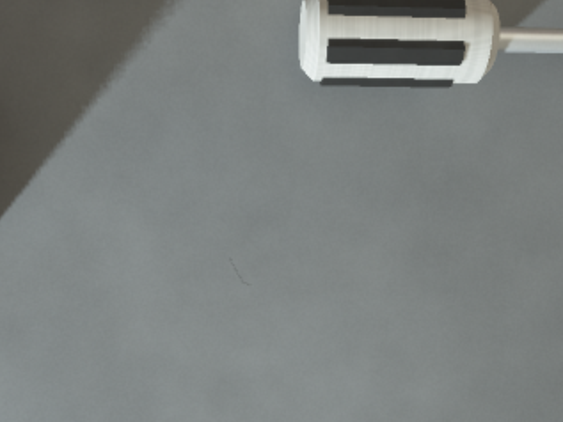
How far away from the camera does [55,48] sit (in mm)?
209

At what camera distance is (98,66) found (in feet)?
0.690

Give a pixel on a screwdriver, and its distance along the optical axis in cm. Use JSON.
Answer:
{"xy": [450, 38], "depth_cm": 19.3}

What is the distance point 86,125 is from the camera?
21.3 centimetres

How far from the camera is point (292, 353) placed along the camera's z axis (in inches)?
9.02

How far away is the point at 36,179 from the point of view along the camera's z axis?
214 mm

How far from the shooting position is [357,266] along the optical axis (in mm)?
226
